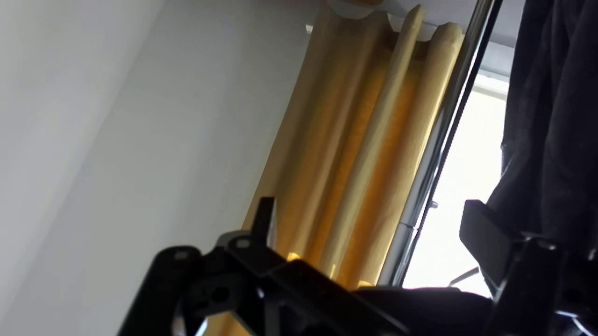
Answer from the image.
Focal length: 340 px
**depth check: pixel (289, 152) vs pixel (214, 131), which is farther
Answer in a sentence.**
Between pixel (289, 152) and pixel (214, 131), the more distant from the lens is pixel (214, 131).

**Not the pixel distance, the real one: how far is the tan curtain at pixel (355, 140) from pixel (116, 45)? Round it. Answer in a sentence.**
The real-world distance between the tan curtain at pixel (355, 140) and pixel (116, 45) is approximately 1.0 m.

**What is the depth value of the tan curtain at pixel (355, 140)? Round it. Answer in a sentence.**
The tan curtain at pixel (355, 140) lies at roughly 1.1 m from the camera.

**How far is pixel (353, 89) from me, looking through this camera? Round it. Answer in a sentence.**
Looking through the camera, pixel (353, 89) is about 1.1 m away.

